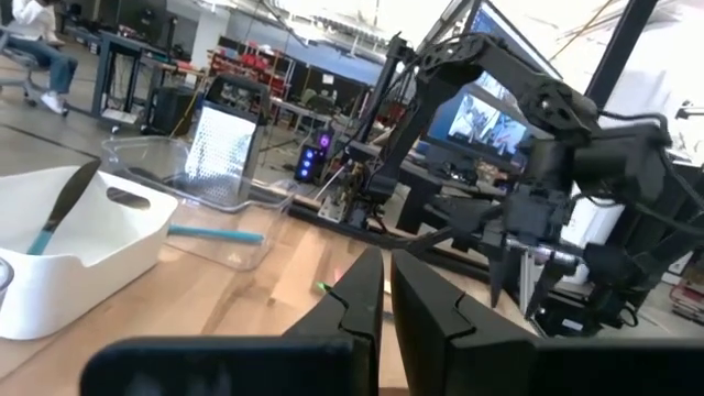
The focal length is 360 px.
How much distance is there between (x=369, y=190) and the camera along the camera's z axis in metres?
0.673

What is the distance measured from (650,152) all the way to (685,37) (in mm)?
3598

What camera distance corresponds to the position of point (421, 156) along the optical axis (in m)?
1.012

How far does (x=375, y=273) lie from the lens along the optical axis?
8.6cm

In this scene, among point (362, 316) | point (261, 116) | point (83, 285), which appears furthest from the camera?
point (261, 116)

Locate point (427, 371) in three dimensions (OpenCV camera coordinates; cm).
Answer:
(1.5, 3.5, 7.2)

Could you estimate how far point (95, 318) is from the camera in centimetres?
28.7

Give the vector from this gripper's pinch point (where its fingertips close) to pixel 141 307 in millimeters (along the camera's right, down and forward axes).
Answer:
(-200, 75, 204)

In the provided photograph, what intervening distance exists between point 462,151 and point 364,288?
3.348 feet

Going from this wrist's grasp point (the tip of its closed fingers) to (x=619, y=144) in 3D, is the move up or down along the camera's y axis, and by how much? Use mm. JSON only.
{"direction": "up", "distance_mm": 77}

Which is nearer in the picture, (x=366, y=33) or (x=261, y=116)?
(x=261, y=116)

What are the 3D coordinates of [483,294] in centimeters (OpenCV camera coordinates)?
(20.0, 14.5, 55.4)

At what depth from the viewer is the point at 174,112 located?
350.0cm

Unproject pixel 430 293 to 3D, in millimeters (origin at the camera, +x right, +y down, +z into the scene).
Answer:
(16, 20, 76)

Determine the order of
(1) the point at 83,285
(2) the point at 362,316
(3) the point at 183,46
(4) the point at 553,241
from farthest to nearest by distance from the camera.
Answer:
(3) the point at 183,46 > (4) the point at 553,241 > (1) the point at 83,285 > (2) the point at 362,316

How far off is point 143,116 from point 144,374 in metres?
4.102

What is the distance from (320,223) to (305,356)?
56.6 cm

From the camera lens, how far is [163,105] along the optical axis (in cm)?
344.8

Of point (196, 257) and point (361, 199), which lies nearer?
point (196, 257)

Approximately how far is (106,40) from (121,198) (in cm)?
367.6

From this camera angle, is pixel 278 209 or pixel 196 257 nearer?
pixel 196 257

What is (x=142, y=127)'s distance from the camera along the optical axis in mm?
3438

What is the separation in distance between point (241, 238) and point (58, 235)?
0.195m

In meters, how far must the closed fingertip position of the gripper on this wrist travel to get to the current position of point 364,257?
0.016

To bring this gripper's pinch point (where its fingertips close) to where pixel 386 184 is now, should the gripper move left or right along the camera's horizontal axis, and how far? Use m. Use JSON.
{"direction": "right", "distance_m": 0.048}

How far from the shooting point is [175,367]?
3.6 cm

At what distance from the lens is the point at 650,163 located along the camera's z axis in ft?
1.168
